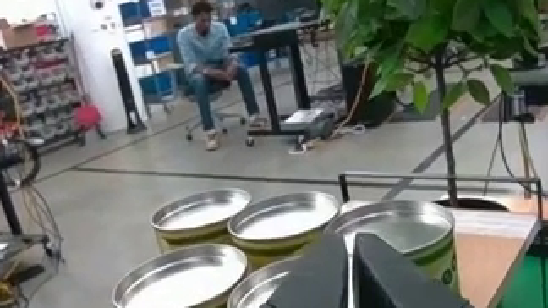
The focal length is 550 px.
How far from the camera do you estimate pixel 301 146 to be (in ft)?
13.698

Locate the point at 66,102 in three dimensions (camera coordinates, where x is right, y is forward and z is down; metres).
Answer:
(-2.060, 5.564, -0.514)

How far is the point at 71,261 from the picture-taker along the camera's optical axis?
310.1 cm

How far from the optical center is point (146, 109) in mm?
5712

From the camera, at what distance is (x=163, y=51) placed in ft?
18.478

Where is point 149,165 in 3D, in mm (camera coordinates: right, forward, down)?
(-1035, 4649, 93)

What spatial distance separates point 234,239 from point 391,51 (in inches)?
10.77

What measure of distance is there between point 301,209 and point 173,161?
14.323ft

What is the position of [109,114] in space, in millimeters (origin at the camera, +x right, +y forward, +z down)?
(-1674, 5675, -404)

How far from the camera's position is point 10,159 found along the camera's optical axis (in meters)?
3.371

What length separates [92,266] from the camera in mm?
2994

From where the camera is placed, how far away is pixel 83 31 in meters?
5.418

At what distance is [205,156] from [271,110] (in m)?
0.666

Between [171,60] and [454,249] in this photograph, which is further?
[171,60]

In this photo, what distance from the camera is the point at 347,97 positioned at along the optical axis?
14.314 feet

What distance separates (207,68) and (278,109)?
697 mm

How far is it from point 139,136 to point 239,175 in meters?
2.148

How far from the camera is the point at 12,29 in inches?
205.78

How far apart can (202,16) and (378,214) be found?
4.509 meters
